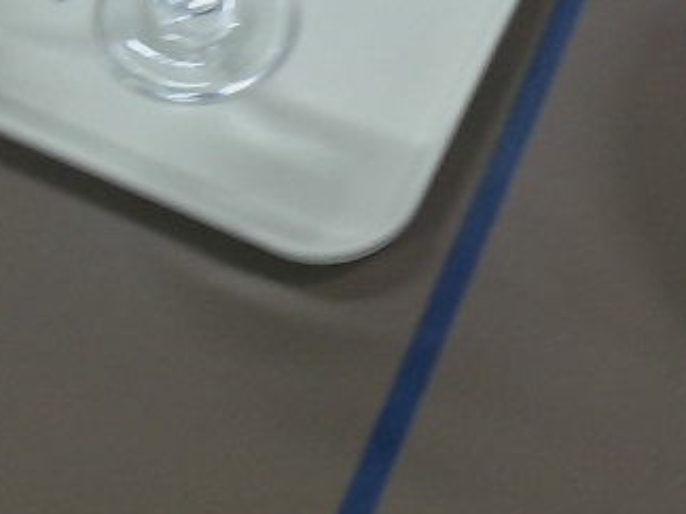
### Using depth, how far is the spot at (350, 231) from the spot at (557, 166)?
Close to 7.7 cm.

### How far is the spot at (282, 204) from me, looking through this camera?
34.4 cm, roughly.

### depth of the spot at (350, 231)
33.6 cm, roughly.

